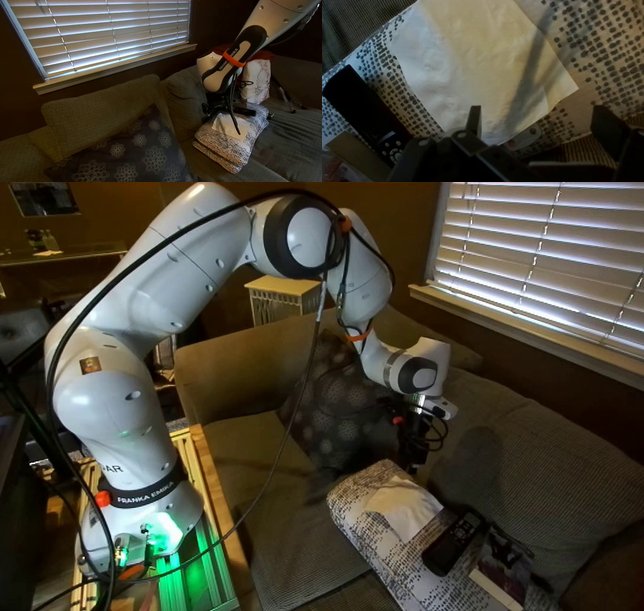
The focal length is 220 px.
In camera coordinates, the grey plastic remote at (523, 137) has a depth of twenty-four centimetres.
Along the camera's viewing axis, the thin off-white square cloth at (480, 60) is twenty-four centimetres out.
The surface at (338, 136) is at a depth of thirty-one centimetres.
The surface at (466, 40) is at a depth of twenty-four centimetres.
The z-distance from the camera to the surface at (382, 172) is thirty-one centimetres.
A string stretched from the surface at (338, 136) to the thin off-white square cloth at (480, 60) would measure twenty-two centimetres.
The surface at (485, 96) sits twenty-four centimetres from the camera.
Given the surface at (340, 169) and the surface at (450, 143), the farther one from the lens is the surface at (340, 169).
